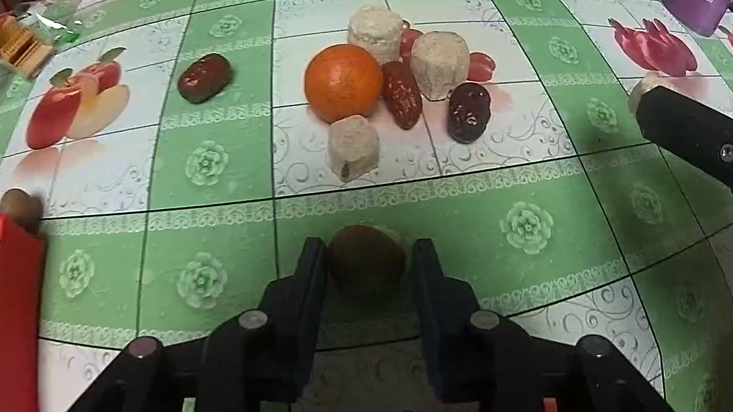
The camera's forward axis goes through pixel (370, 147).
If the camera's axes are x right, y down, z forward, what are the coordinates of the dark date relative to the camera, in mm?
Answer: 41, -16, 149
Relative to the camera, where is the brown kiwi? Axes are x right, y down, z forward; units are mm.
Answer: -1, 37, 114
